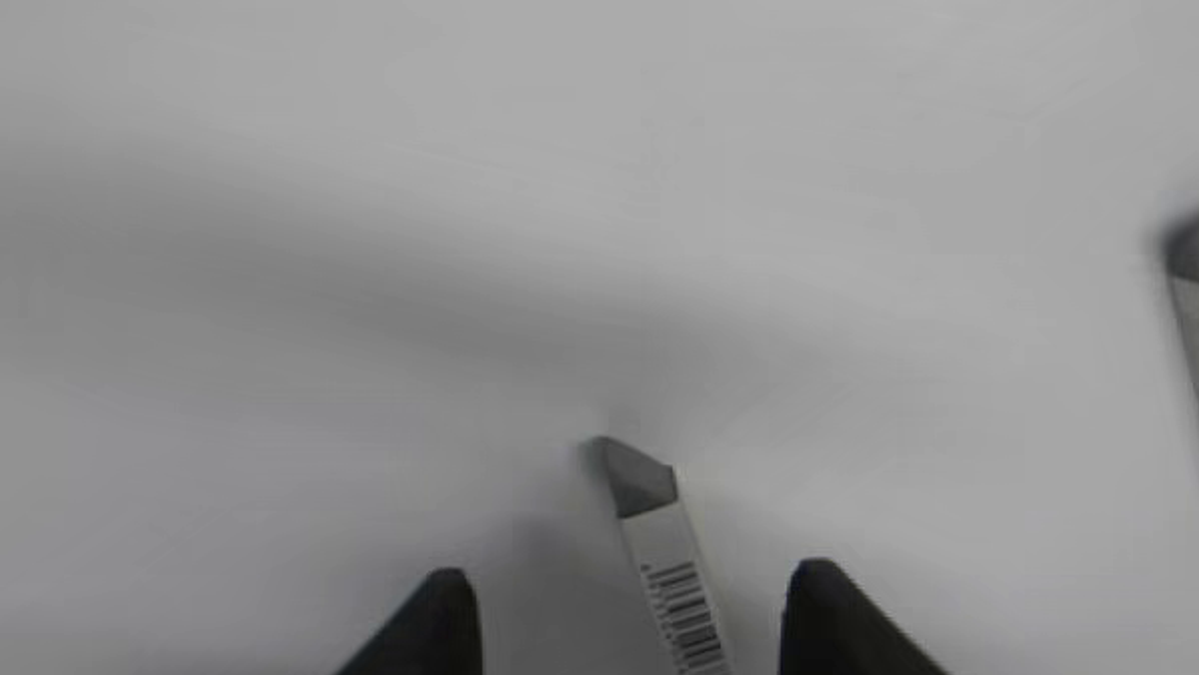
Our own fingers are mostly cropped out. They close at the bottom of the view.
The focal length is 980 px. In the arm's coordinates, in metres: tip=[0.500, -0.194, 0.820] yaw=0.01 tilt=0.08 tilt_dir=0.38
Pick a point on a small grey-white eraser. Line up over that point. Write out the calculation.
Small grey-white eraser: pixel (677, 611)
Spot straight below the gripper: (617, 541)
Offset right in the image ≈ 0.009 m
Offset up in the image ≈ -0.012 m
Image right, in the arm's axes = (cos(yaw), sin(yaw)) = (cos(0.01), sin(0.01)) = (1.000, 0.010)
Image up, in the arm's axes = (-sin(yaw), cos(yaw)) = (-0.010, 1.000)
Move = offset right × image right + offset up × image up = 0.009 × (1.000, 0.010) + (-0.012) × (-0.010, 1.000) = (0.009, -0.012) m
New position = tip + move = (0.500, -0.194) + (0.009, -0.012) = (0.509, -0.206) m
Distance to move = √(0.009² + (-0.012)²) = 0.015 m
Lined up to begin with (within 0.02 m)? 0.015 < 0.02, so yes
